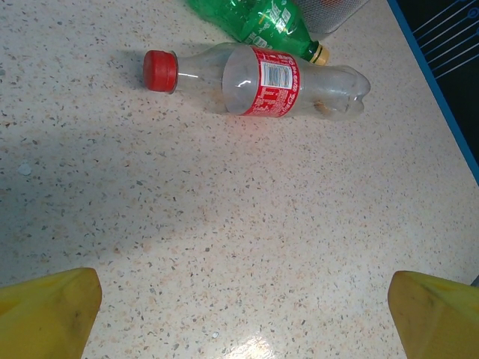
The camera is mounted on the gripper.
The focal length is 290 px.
The bottle at pixel (238, 78): nearer than 30 cm to the end effector's fingertips? Write 1 for yes and 0 for no. Answer: 1
am i left of the yellow cap at pixel (319, 59)
Write 1 for yes and 0 for no. Answer: 1
how far in front of the tool tip is the yellow cap at pixel (319, 59), along the approach
Report lengths in centimetres. Just the number. Answer: 28.1
Teleop question: on the wrist feed, do I drive up or down to aim at the yellow cap at pixel (319, 59)? Answer: up
